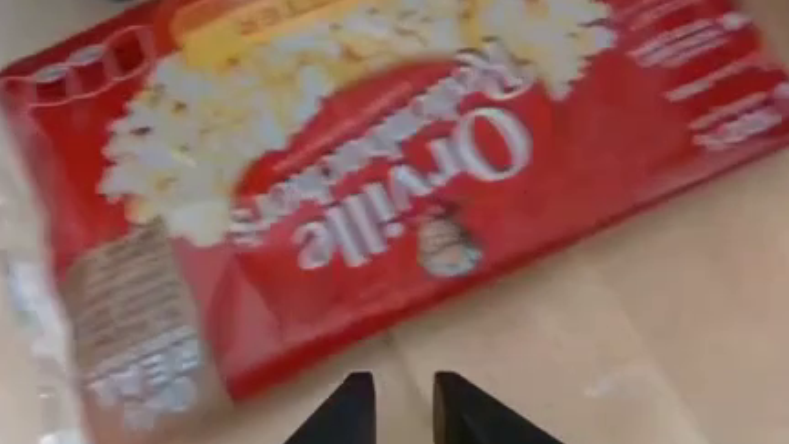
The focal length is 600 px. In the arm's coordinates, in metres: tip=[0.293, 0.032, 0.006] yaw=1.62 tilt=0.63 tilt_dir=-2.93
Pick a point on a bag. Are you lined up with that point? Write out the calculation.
Bag: pixel (377, 161)
Going straight down, the gripper lands at: (414, 401)
Gap right in the picture ≈ -0.007 m
Gap up in the picture ≈ 0.049 m
Picture right, in the arm's axes = (cos(yaw), sin(yaw)) = (cos(1.62), sin(1.62)) = (-0.049, 0.999)
Picture up, in the arm's axes = (-sin(yaw), cos(yaw)) = (-0.999, -0.049)
Move = gap right · picture right + gap up · picture up = -0.007 · (-0.049, 0.999) + 0.049 · (-0.999, -0.049) = (-0.049, -0.009) m
New position = tip + move = (0.293, 0.032) + (-0.049, -0.009) = (0.244, 0.023) m
Length of the move = √((-0.049)² + (-0.009)²) = 0.050 m
Lined up (within 0.02 m)? 0.050 ≥ 0.02, so no
